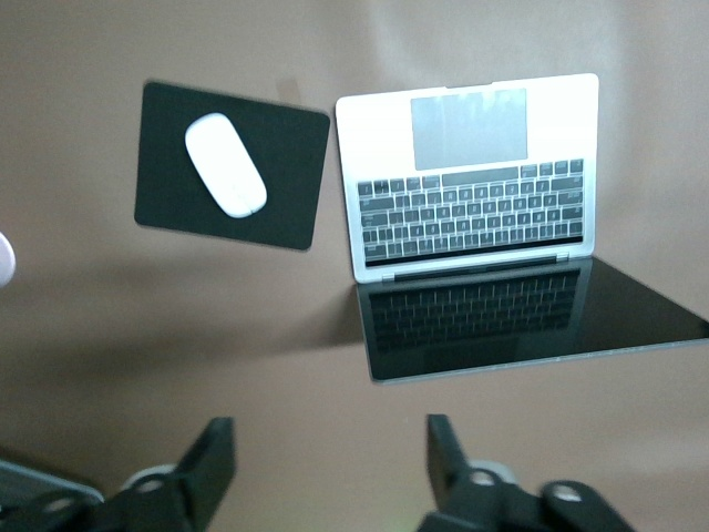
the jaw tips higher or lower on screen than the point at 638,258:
lower
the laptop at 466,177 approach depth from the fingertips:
35.3 centimetres
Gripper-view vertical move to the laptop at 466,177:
up
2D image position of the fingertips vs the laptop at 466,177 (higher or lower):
lower
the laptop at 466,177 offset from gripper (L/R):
right 13.7 centimetres
